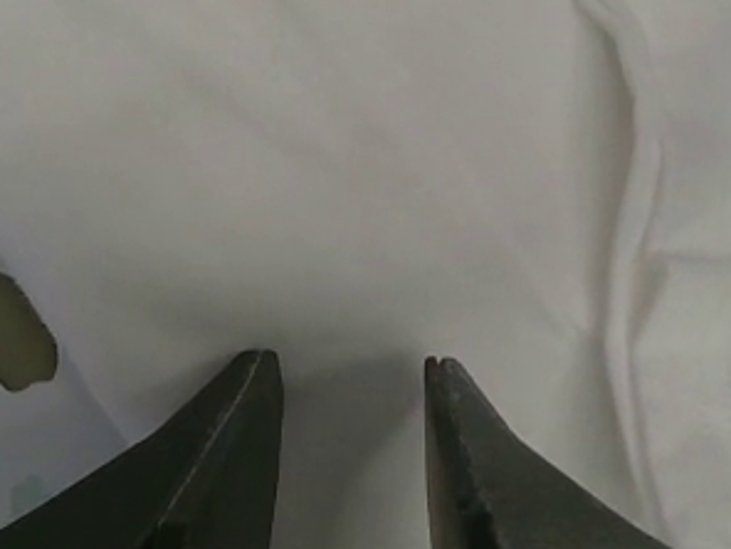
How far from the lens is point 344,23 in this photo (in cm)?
15.2

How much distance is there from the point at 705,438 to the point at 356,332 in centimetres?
7.3

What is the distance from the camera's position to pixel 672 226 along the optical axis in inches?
6.93

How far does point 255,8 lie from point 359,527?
3.44 inches

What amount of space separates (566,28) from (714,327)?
64mm

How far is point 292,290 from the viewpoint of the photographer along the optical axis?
0.155m

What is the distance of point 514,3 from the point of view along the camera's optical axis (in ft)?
0.530

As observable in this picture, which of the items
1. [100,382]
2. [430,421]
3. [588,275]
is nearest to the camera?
[430,421]

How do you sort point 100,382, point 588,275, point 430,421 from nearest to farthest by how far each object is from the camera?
point 430,421 < point 100,382 < point 588,275

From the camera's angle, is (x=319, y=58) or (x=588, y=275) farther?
(x=588, y=275)

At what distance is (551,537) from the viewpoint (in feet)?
0.265

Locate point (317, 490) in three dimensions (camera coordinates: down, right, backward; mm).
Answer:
(36, -8, -163)

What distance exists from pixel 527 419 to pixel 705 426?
0.122ft

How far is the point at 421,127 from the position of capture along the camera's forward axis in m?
0.158

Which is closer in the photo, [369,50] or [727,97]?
[369,50]

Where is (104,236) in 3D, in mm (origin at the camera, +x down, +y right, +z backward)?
(-6, -39, -146)

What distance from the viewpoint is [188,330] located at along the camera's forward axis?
15.2cm

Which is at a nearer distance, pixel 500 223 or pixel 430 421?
pixel 430 421

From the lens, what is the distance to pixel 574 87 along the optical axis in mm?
166

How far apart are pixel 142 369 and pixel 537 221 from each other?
0.071 meters

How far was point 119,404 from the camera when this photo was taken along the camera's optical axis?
15.1 cm

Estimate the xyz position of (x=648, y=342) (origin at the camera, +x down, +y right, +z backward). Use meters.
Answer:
(0.012, 0.052, -0.177)

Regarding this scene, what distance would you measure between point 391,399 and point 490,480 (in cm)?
7.1
